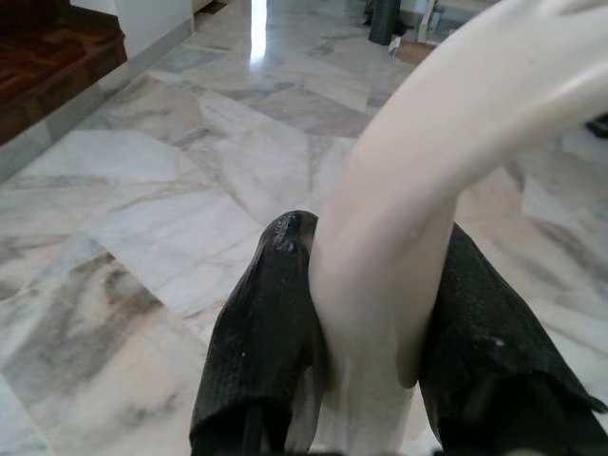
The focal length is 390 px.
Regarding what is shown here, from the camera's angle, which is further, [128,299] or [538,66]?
[128,299]

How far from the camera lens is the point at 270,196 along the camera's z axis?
1.170 metres

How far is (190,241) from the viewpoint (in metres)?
1.013

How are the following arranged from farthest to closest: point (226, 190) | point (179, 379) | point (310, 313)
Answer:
point (226, 190), point (179, 379), point (310, 313)

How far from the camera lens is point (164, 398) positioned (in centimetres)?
76.0

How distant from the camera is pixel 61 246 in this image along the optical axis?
3.147ft

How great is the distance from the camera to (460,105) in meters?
0.072

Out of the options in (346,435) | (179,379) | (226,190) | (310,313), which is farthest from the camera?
(226,190)

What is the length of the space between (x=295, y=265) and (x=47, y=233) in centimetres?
112.8

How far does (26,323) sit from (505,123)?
3.339 feet

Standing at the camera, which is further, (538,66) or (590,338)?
(590,338)

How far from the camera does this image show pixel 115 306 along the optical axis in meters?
0.870

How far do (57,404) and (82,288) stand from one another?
0.254 metres

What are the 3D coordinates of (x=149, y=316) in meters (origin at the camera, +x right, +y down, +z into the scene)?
(-0.351, 0.212, 0.863)

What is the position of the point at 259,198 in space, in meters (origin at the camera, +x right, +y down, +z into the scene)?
(-0.136, -0.075, 1.158)

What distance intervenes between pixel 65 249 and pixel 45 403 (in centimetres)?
37.1

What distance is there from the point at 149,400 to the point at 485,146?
84.7 cm

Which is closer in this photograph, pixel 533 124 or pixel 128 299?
pixel 533 124

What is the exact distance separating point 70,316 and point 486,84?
97.8cm

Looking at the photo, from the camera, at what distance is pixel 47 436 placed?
695mm

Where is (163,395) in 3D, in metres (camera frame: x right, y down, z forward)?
(-0.282, 0.345, 0.762)

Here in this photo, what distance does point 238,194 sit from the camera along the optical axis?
3.810ft

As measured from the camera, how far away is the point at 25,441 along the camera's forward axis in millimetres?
687
